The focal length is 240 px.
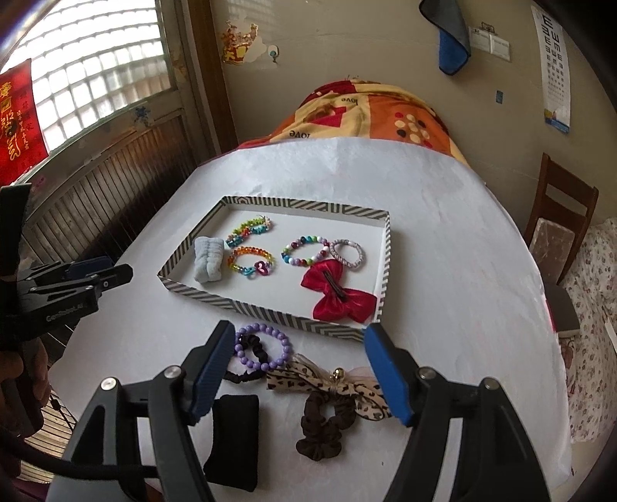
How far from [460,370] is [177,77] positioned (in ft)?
3.353

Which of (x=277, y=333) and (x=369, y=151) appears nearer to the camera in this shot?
(x=277, y=333)

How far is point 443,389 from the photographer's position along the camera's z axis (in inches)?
2.46

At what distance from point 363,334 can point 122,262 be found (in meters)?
0.497

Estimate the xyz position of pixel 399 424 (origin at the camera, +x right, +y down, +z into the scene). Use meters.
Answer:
(0.109, 0.172, 0.193)

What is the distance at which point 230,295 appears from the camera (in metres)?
0.335

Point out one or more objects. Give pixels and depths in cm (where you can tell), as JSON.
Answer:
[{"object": "brown scrunchie", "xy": [322, 425], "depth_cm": 19.4}, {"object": "purple bead bracelet", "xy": [262, 348]}, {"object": "leopard bow", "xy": [332, 380], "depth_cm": 22.8}, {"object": "black band", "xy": [233, 440]}, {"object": "striped shallow box", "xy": [269, 313], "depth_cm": 27.7}, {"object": "red bow", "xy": [341, 297], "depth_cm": 29.1}]

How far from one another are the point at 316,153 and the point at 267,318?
1.341 ft

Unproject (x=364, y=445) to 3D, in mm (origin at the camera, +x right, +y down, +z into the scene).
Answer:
(69, 188, 184)

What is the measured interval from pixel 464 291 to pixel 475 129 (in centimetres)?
68.7

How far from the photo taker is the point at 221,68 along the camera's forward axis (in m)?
0.650

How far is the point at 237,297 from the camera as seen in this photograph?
0.331 metres

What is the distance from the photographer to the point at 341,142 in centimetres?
50.9

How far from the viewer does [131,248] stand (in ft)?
1.468

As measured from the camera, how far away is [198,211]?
50.3 centimetres

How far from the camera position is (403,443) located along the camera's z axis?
0.583 feet

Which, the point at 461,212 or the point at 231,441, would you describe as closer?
the point at 231,441

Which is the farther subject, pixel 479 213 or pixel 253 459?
pixel 479 213
